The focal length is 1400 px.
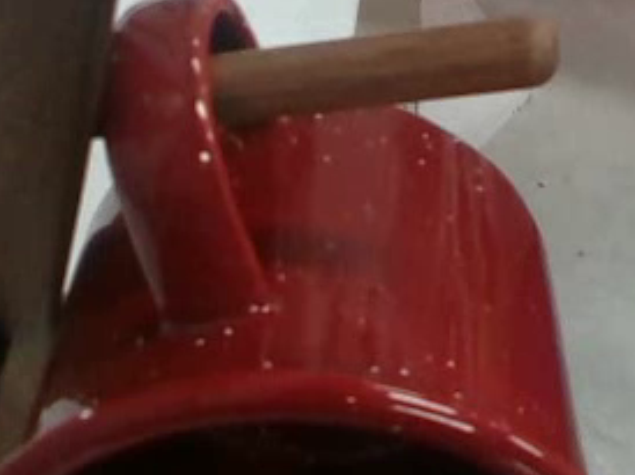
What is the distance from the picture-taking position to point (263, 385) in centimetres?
17.8

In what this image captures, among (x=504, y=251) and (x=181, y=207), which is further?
(x=504, y=251)

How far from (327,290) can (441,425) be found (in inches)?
1.05

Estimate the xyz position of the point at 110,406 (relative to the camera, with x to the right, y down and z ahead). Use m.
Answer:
(-0.026, 0.022, 0.182)

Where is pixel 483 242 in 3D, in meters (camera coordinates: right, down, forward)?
(0.026, 0.001, 0.219)

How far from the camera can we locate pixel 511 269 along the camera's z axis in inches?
8.72

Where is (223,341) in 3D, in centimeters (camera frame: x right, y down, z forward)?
(-1.2, 1.4, 18.6)

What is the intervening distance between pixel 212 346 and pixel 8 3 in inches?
2.05

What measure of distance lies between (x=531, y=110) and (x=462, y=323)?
1104mm

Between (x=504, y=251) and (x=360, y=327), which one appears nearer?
(x=360, y=327)

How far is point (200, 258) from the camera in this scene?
18.7 centimetres

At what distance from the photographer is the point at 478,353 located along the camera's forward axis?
0.20 meters

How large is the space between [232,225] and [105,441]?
3.2 cm

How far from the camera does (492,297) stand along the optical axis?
0.21 metres

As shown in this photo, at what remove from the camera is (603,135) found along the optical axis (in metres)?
1.28

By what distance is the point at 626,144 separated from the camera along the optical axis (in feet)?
4.22

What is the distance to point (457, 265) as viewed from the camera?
0.689ft

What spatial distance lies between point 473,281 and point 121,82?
61 mm

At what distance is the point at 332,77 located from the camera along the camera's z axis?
18.1 centimetres
